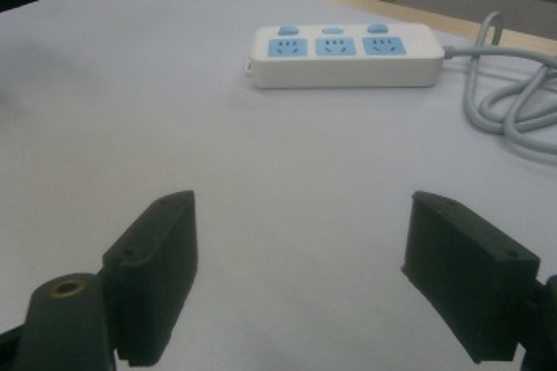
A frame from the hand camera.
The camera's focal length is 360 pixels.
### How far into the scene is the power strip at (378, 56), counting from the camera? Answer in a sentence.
The z-distance from the camera to the power strip at (378, 56) is 29.9 cm.

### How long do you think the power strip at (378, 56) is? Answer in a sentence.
Along its longest axis, the power strip at (378, 56) measures 16.3 cm.

